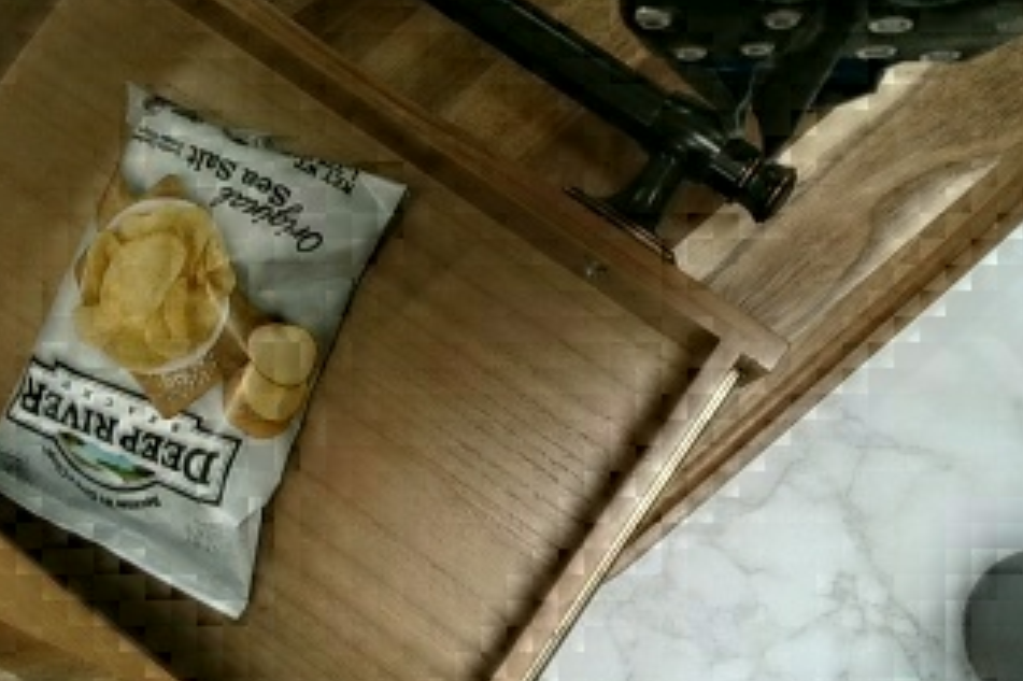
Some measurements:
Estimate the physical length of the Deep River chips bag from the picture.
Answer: 17.5cm
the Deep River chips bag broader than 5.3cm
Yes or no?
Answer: yes
